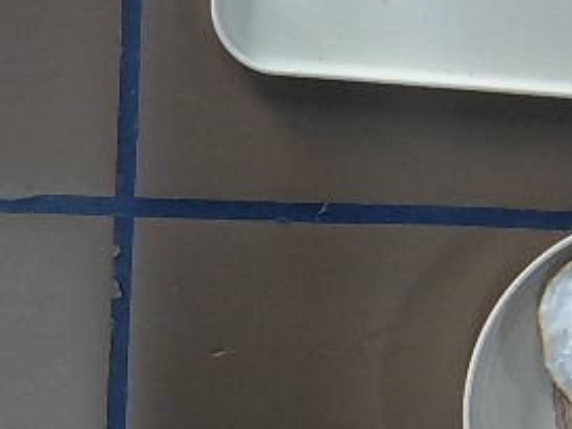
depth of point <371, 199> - 20 in.
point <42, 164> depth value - 19 in.
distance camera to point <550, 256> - 19 in.
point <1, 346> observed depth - 19 in.
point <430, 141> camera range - 20 in.
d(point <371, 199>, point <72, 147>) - 6 in.
